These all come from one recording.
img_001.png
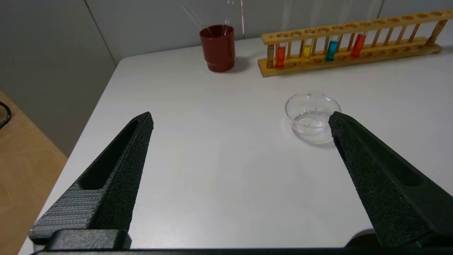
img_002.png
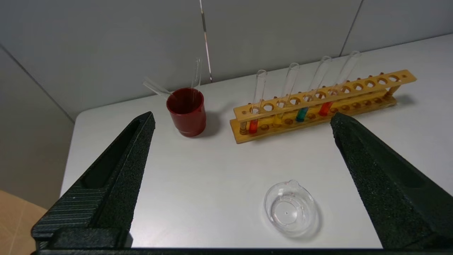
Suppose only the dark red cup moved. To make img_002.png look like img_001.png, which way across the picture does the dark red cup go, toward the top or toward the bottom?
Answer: toward the top
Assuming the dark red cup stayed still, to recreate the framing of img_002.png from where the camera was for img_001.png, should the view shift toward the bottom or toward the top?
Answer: toward the top
